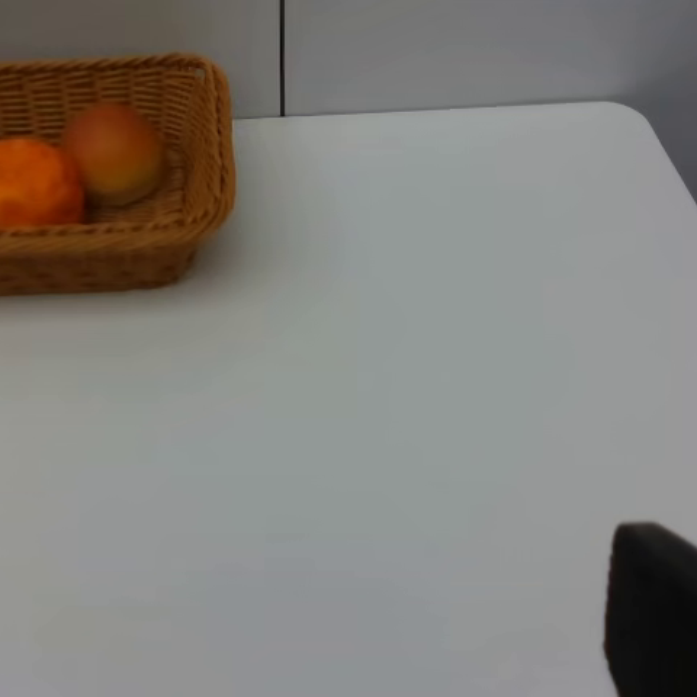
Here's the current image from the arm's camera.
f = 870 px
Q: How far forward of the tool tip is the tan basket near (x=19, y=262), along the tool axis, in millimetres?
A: Approximately 399 mm.
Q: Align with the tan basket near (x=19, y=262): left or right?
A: Left, no doubt.
